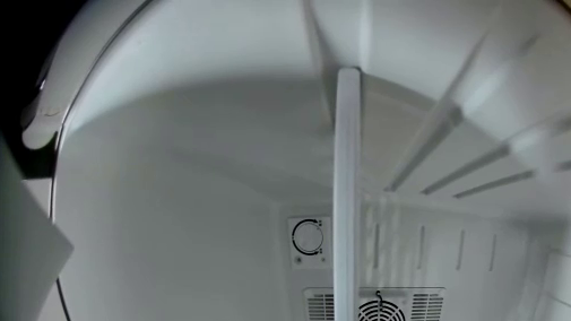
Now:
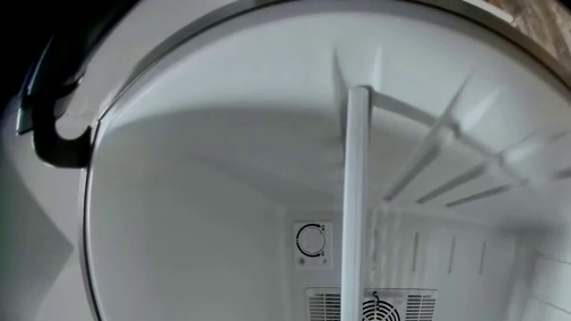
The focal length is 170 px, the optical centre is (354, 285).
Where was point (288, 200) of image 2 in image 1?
[282, 195]
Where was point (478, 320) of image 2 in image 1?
[488, 319]
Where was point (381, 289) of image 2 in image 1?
[384, 289]
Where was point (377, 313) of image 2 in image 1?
[380, 314]
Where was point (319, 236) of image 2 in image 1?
[316, 233]
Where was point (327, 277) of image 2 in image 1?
[326, 276]
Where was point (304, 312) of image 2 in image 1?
[303, 314]
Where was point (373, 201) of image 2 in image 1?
[371, 194]
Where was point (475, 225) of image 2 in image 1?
[485, 218]
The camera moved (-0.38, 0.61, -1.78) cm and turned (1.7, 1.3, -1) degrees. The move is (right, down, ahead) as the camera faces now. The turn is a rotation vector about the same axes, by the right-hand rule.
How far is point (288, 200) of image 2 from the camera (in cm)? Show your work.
Same point in image 1: (282, 195)
Lens distortion: too large to triangulate
Estimated depth: about 20.3 cm
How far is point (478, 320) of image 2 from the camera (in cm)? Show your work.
Same point in image 1: (488, 319)
Lens distortion: too large to triangulate
Estimated depth: about 27.0 cm
